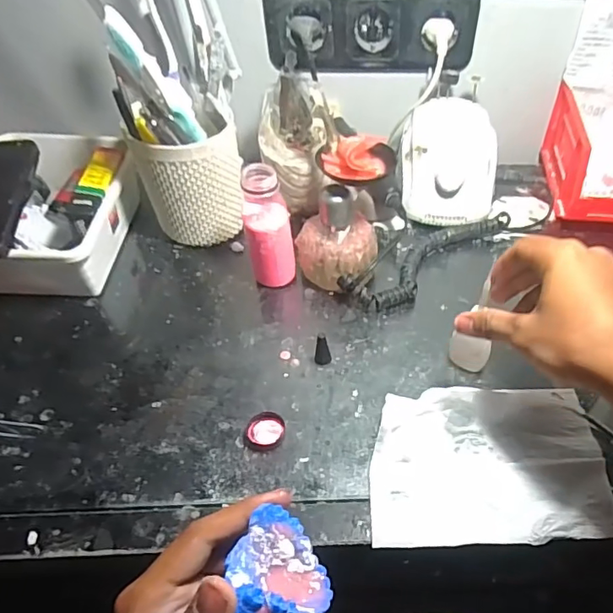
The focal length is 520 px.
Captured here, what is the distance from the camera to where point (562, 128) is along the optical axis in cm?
62.6

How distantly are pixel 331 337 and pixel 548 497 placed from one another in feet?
0.769

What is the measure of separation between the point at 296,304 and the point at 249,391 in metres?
0.110

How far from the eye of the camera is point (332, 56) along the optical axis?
0.631 m

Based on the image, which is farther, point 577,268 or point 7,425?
point 7,425

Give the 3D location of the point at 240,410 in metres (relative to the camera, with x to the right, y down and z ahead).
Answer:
(-0.053, 0.090, 0.433)

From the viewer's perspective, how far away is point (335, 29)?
0.614m

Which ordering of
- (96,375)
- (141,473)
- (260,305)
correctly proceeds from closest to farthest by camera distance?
(141,473), (96,375), (260,305)

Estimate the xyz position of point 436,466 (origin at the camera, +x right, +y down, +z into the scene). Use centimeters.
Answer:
(10.2, 12.6, 37.9)

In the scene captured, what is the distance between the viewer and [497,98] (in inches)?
25.78

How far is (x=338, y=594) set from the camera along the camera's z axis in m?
0.508

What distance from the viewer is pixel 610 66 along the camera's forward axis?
61.1 centimetres

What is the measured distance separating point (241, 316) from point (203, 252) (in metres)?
0.099

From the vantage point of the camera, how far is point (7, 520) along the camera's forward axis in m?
0.378

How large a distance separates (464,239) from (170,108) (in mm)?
299

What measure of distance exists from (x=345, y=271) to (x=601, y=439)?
270 mm

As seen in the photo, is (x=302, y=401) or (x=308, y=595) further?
(x=302, y=401)

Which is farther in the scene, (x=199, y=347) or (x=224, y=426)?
(x=199, y=347)

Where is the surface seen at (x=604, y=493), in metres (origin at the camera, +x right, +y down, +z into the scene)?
(0.227, 0.141, 0.345)

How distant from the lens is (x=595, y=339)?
0.954 ft

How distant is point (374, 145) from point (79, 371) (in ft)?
1.050

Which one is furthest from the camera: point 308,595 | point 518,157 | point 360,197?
point 518,157

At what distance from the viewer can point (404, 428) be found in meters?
0.388
